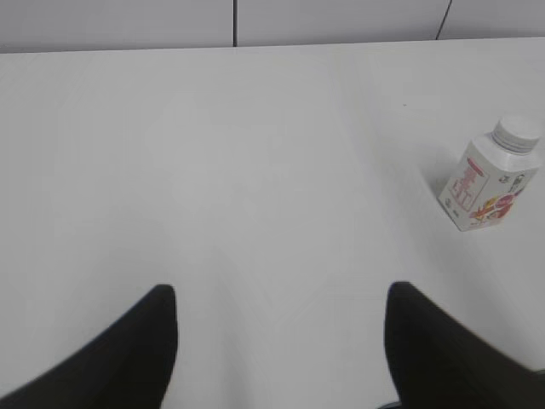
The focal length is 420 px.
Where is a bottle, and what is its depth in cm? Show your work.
Position in the image: (498, 164)
Edge pixels: (455, 224), (530, 118)
Apparent size = √((530 − 455)² + (224 − 118)²) = 130 px
True size ≈ 13.1 cm
Depth = focal length × true size / apparent size = 420 × 13.1 / 130 = 42.3 cm
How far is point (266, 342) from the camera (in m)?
0.37
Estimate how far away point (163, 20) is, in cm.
65.9
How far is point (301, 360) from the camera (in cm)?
36.0
